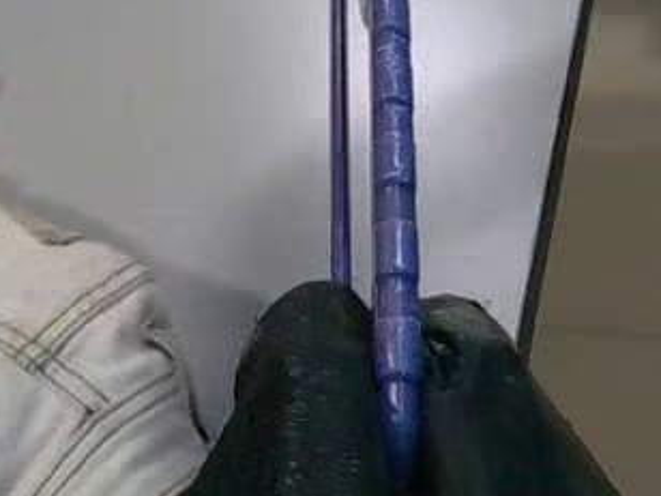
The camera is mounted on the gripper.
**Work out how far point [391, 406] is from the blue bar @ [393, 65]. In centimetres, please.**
3.9 cm

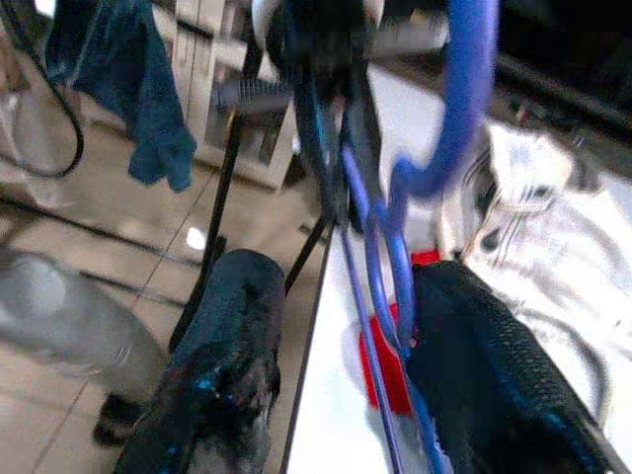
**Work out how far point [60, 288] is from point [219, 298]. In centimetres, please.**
43.5 cm

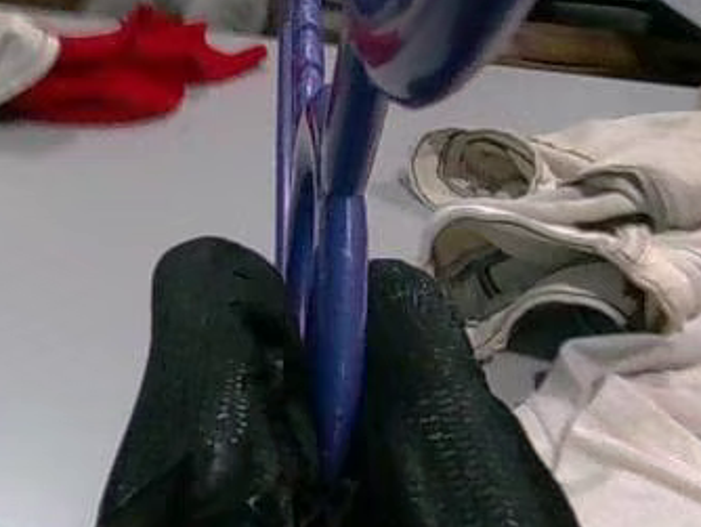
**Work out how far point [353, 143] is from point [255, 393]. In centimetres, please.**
2.2 cm

